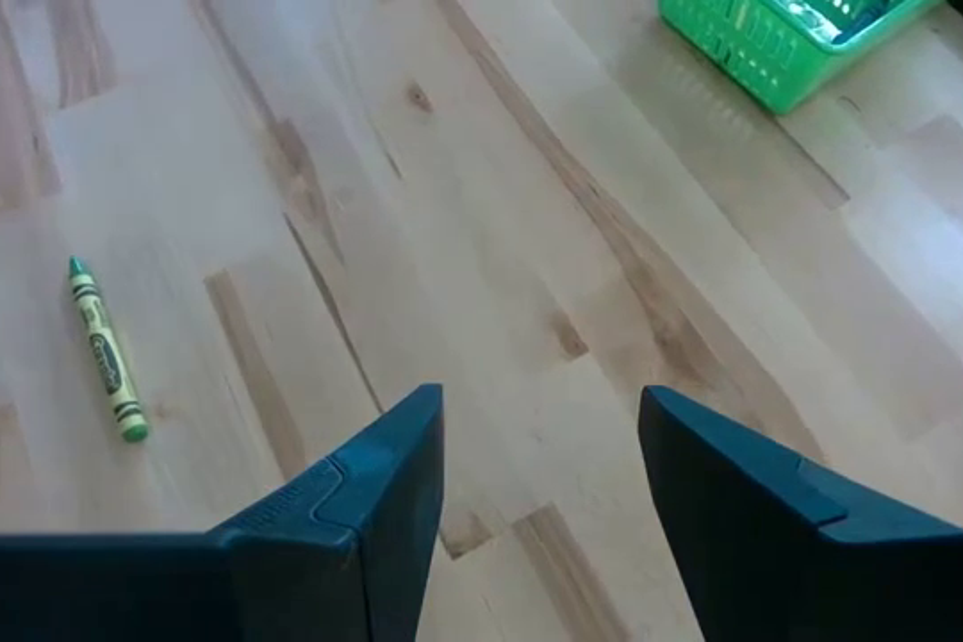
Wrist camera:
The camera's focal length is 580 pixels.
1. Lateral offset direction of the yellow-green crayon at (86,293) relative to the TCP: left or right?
Left.
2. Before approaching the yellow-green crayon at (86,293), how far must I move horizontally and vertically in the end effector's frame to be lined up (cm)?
19.0 cm left and 2.2 cm down.
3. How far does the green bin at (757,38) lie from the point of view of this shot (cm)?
Approximately 25.8 cm.
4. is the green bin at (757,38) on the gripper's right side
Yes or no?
Yes.
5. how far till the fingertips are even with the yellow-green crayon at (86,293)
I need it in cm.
Approximately 14.1 cm.
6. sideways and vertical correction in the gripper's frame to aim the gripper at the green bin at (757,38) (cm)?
10.3 cm right and 8.2 cm up.
